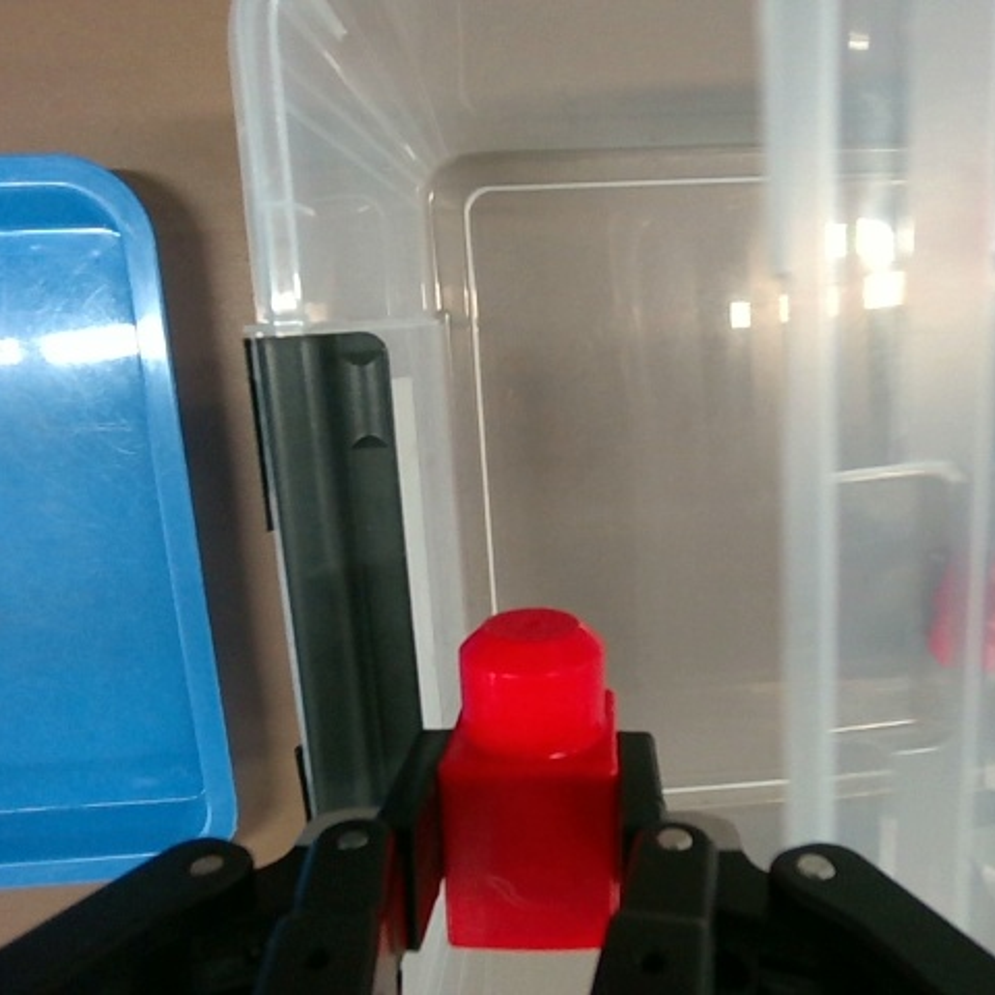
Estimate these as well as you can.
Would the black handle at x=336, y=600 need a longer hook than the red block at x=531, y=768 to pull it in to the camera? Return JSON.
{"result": "yes"}
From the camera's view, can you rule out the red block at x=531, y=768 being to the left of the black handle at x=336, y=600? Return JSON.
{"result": "yes"}
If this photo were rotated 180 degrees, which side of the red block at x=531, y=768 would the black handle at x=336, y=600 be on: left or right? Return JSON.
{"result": "right"}
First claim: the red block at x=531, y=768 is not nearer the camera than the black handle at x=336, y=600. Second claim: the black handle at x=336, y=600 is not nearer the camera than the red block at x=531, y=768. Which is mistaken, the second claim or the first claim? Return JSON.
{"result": "the first claim"}
